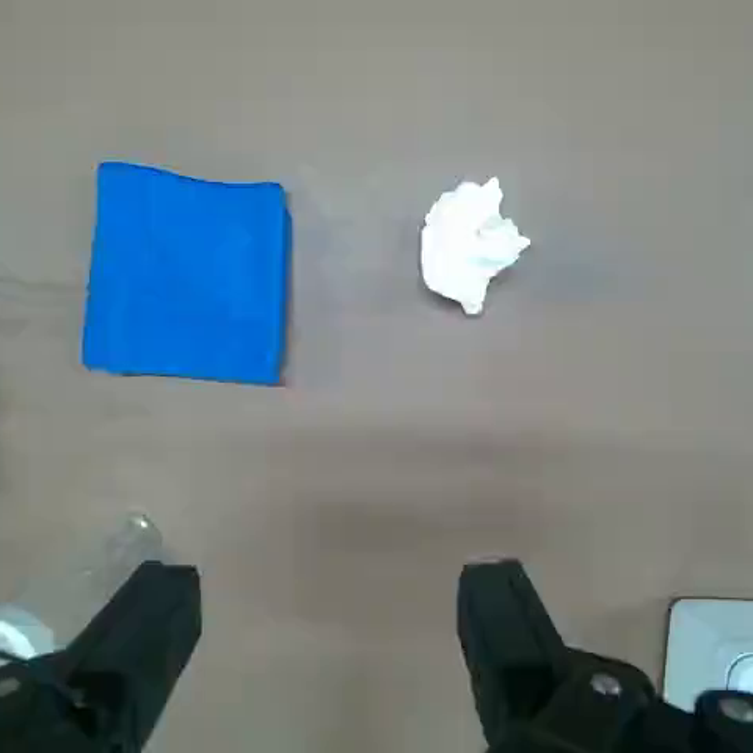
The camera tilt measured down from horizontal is 85 degrees.
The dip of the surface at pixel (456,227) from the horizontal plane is 8 degrees.
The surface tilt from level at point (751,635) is 88 degrees.
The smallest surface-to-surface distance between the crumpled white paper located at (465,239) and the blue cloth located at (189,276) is 4.8 inches.
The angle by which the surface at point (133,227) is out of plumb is 84 degrees.
